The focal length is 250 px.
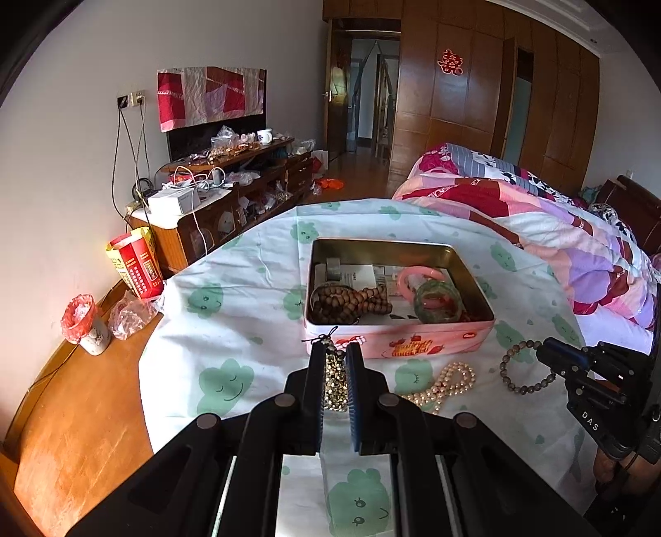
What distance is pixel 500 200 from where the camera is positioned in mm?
717

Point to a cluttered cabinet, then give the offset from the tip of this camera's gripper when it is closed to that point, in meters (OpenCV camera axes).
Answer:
(215,207), offset (-0.563, -0.405, 0.955)

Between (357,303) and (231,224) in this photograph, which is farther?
(231,224)

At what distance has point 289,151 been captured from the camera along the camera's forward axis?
5.427 ft

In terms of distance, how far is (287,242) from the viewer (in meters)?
0.385

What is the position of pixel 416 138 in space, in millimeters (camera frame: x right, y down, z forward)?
(987, -1732, 2535)

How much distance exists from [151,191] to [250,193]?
607 millimetres

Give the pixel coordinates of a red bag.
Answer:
(85,326)

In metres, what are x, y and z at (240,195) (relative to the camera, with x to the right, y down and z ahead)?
(-0.515, -0.495, 1.282)

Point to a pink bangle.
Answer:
(417, 270)

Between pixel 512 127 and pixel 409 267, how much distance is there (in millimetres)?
3050

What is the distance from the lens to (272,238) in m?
0.388

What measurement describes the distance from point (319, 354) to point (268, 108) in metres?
2.276

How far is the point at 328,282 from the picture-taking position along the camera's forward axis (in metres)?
0.304

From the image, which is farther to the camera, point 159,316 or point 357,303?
point 159,316

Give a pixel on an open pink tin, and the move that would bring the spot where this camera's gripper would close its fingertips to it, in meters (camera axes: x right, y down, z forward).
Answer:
(397, 341), offset (0.059, 0.018, 0.096)

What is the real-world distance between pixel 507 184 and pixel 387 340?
92.3 centimetres

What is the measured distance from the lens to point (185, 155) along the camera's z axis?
111.6 centimetres

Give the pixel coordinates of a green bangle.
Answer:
(438, 302)

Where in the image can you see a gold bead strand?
[336, 382]

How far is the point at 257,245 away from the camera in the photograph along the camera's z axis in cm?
37.1

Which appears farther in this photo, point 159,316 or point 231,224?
point 231,224

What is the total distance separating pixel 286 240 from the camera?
0.389m
